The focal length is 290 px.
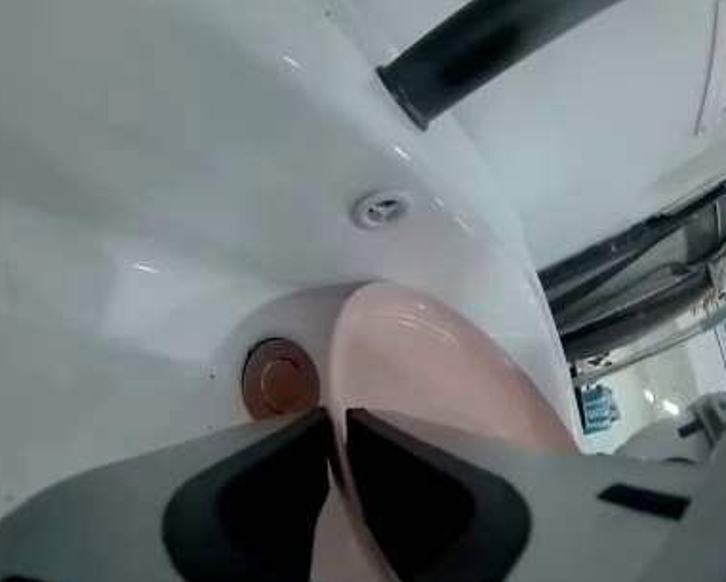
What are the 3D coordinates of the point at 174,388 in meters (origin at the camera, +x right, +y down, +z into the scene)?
(-0.090, 0.049, 0.119)

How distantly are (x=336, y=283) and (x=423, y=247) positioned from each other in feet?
0.21

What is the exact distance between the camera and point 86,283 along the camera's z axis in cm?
9.3

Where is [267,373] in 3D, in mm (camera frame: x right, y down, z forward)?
(-58, 51, 167)

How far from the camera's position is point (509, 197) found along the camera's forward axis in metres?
0.36

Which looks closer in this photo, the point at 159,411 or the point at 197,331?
the point at 159,411

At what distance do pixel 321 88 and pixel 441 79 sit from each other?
7.7 centimetres

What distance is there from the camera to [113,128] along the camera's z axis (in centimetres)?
6.6

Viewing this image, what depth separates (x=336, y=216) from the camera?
0.468ft

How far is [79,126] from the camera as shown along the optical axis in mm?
58

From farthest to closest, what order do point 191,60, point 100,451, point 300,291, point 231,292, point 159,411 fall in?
point 300,291
point 231,292
point 159,411
point 100,451
point 191,60

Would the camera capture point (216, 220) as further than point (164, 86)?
Yes

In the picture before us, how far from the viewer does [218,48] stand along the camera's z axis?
6.1 cm

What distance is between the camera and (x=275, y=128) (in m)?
0.09

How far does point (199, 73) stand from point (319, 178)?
64 mm

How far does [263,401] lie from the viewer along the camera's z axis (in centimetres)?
15.9

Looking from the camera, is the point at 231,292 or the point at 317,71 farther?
the point at 231,292

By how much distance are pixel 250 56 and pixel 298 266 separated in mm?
115

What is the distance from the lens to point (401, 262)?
200mm

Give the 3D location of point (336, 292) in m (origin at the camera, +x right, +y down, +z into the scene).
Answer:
(-0.019, 0.001, 0.208)

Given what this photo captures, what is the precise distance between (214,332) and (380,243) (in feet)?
0.36

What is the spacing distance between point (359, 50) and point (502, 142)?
215 millimetres

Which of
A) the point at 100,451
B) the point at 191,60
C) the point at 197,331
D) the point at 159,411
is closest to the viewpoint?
the point at 191,60
